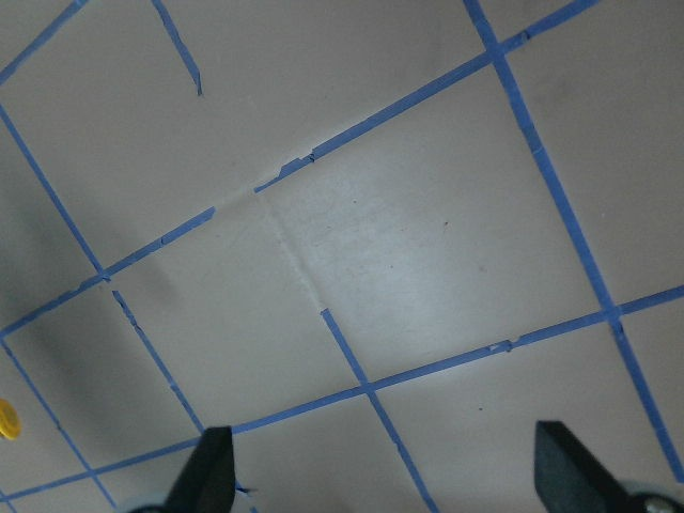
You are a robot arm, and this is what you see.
### From the camera, how far is point (249, 91)?
45.9 cm

### Tell me the distance from the camera to point (488, 397).
49.6 cm

### Point (249, 91) to point (488, 397), how far?
37.5 cm

### What's the distance from my viewpoint to point (126, 89)?
49.7 cm

### the depth at point (6, 487)?
83.3 cm

### how about point (659, 418), is it farther than 22 cm from the camera
True or false?
True

